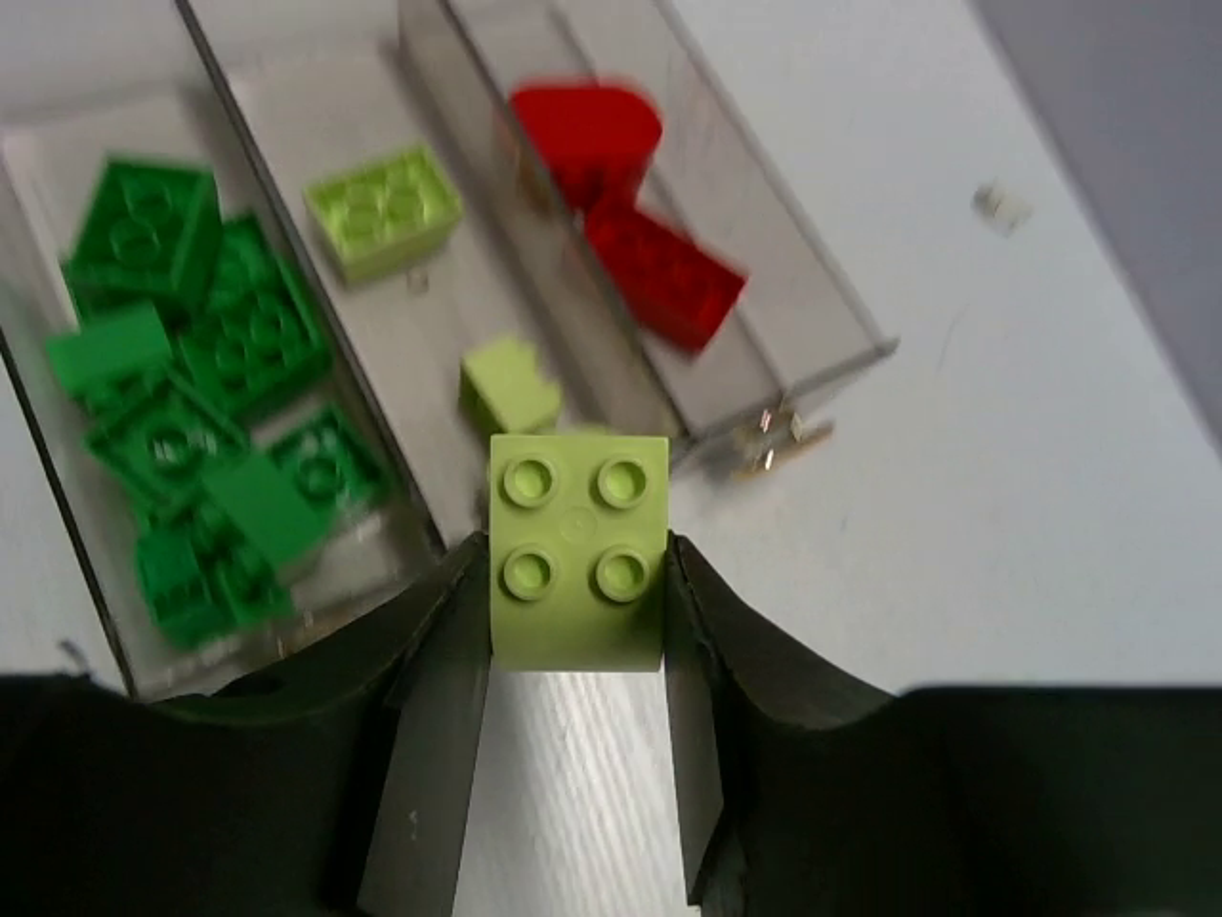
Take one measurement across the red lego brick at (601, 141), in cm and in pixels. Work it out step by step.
Real span ≈ 5.0 cm
Edge pixels: (567, 82), (635, 197)
Apparent span = sqrt((635 - 567)^2 + (197 - 82)^2) = 134 px
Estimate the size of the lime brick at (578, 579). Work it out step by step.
Real span ≈ 4.3 cm
Edge pixels: (578, 436), (578, 669)
Apparent span = 669 - 436 = 233 px
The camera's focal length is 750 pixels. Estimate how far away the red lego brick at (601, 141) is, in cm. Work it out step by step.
Depth = focal length * real span / apparent span = 750 * 5.0 / 134 = 28.0 cm
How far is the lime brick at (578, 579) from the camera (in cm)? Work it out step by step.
Depth = focal length * real span / apparent span = 750 * 4.3 / 233 = 13.8 cm
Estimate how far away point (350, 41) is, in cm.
30.7
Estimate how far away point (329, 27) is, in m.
0.301
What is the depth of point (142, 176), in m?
0.239
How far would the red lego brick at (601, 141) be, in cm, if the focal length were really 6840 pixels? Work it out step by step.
Depth = focal length * real span / apparent span = 6840 * 5.0 / 134 = 255.2 cm
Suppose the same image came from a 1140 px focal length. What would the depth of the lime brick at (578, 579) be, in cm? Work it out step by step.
Depth = focal length * real span / apparent span = 1140 * 4.3 / 233 = 21.0 cm
